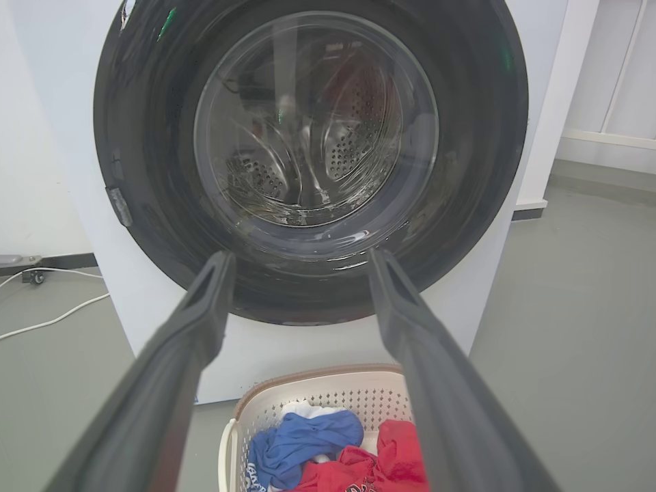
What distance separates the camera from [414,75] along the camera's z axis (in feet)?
1.281

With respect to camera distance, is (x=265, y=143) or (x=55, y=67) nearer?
(x=55, y=67)

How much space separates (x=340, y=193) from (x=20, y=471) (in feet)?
2.353

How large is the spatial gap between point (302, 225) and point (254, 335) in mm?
199

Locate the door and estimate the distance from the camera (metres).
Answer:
(315, 137), 0.452 metres

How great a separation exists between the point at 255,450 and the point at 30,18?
590 millimetres

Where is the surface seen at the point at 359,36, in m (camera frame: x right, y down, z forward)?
(0.035, -0.232, 0.363)

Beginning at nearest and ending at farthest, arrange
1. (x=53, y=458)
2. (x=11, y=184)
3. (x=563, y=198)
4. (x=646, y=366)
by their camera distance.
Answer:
(x=53, y=458), (x=646, y=366), (x=11, y=184), (x=563, y=198)

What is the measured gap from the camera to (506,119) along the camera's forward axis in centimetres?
39.2

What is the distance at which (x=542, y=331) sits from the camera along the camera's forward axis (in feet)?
2.649

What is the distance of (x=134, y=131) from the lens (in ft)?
1.121

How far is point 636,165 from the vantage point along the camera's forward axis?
5.171 feet

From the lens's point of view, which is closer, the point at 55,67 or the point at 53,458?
the point at 55,67

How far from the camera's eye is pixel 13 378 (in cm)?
69.8

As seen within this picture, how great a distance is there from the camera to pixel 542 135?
115.4 centimetres

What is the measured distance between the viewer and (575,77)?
1075 millimetres

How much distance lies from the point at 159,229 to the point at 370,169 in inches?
11.67

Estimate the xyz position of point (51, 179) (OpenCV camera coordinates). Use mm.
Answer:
(-781, -188, 895)
